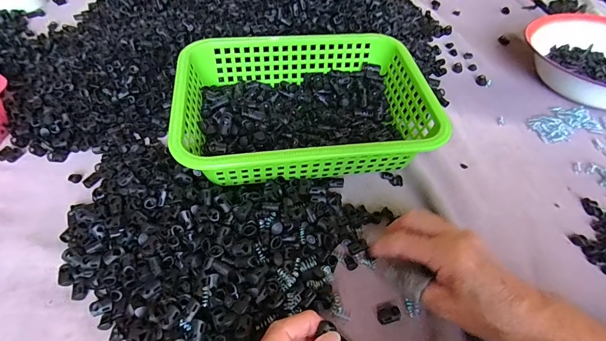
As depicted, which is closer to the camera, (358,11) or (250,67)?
(250,67)

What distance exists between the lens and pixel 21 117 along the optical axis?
1.570 ft

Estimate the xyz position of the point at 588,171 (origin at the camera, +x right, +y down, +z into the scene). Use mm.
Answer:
(382, 2, 458)

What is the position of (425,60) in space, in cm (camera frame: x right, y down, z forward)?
(22.2, -19.9, 61.6)

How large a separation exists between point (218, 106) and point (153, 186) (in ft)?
0.39

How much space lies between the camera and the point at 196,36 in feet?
1.75

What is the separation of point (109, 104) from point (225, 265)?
33.9 centimetres

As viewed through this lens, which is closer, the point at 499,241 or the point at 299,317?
the point at 299,317

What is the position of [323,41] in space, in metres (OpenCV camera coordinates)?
(0.028, -0.180, 0.477)

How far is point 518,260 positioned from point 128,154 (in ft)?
1.56

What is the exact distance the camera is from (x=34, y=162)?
44.7 centimetres

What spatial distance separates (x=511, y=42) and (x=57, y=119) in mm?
824

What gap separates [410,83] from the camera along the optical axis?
0.43 meters

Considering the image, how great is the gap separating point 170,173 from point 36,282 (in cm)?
16.0

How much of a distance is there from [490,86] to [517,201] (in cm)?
25.8

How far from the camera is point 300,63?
48.8 cm

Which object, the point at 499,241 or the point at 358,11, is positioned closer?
the point at 499,241

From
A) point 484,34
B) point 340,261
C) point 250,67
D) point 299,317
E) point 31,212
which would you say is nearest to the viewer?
point 299,317

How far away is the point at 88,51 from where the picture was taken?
0.57 meters

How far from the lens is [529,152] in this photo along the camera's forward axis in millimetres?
475

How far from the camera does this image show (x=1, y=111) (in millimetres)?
455

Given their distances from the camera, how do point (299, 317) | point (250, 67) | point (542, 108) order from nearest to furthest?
point (299, 317), point (250, 67), point (542, 108)

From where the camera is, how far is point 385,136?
42.3 cm
